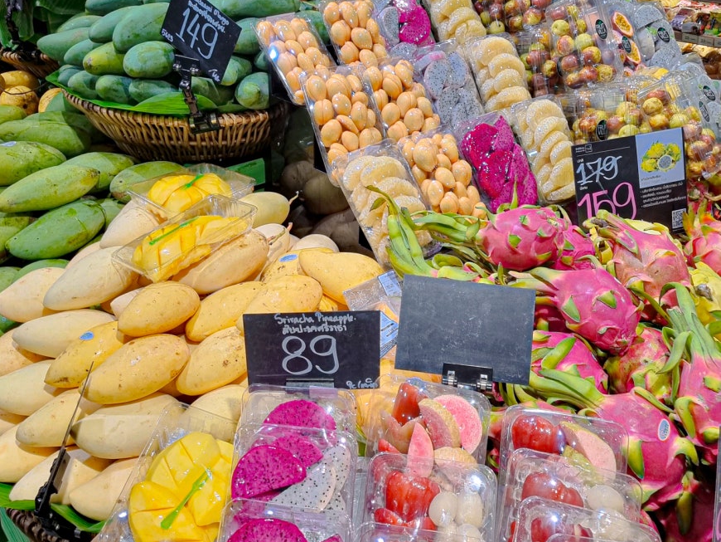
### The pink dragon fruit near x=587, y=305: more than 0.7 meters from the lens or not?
yes

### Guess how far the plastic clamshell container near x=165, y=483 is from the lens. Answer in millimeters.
1000 millimeters

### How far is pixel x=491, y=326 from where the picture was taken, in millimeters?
1033 millimeters

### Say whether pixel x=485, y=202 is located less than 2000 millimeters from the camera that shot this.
yes

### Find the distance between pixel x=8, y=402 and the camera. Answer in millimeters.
1235 millimeters

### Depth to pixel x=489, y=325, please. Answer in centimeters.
103.3 centimeters

